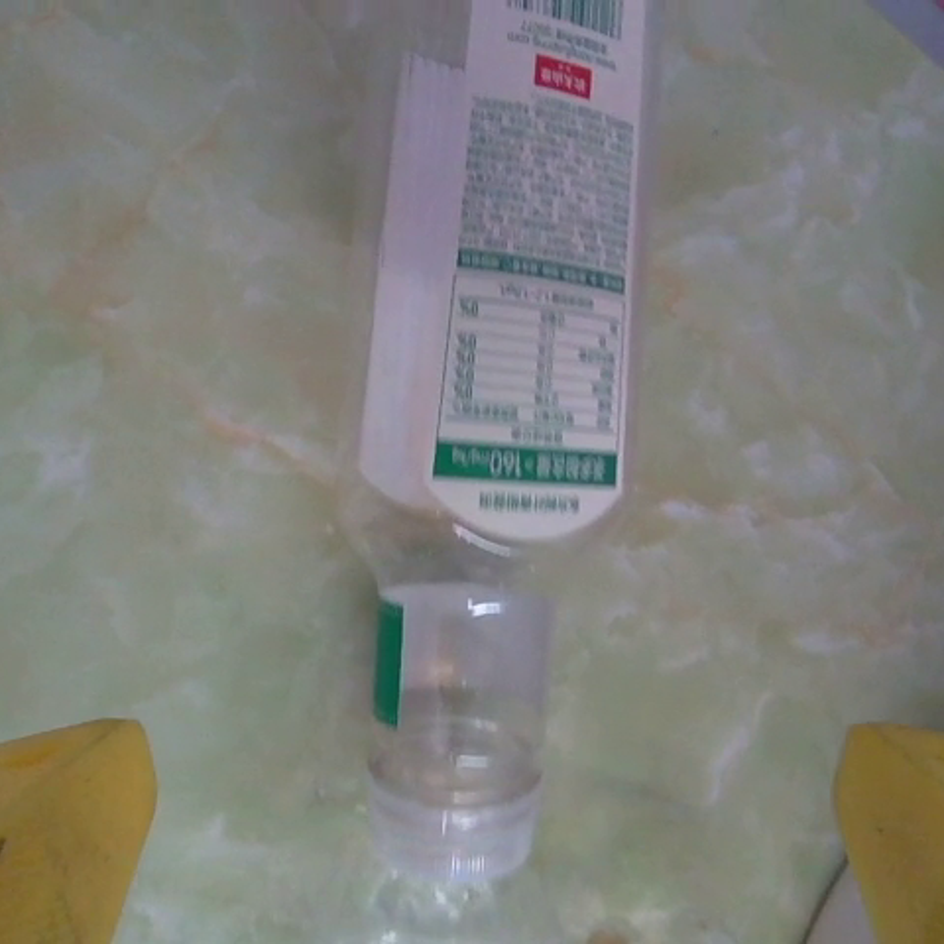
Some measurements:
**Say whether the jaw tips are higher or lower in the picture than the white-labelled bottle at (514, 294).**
In the picture, the jaw tips appear lower than the white-labelled bottle at (514, 294).

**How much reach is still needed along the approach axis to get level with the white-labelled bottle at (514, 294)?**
That'd be 7.6 centimeters.

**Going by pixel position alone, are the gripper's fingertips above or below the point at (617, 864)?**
The gripper's fingertips appear above the point at (617, 864) in the image.

